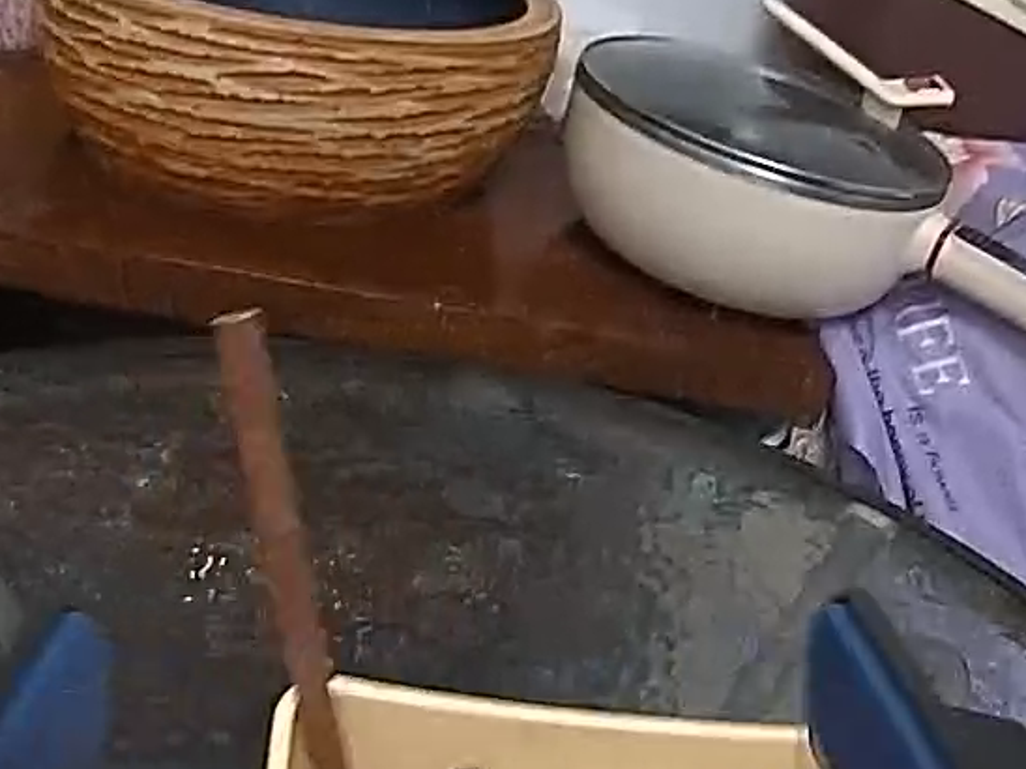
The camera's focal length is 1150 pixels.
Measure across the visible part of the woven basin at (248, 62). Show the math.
Actual span ≈ 33.1 cm
Opposite edges: (48, 36), (538, 100)
Span in pixels = √((538 - 48)² + (100 - 36)²) = 494 px
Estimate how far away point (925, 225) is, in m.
0.726
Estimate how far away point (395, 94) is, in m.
0.693
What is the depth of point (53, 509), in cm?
47.0
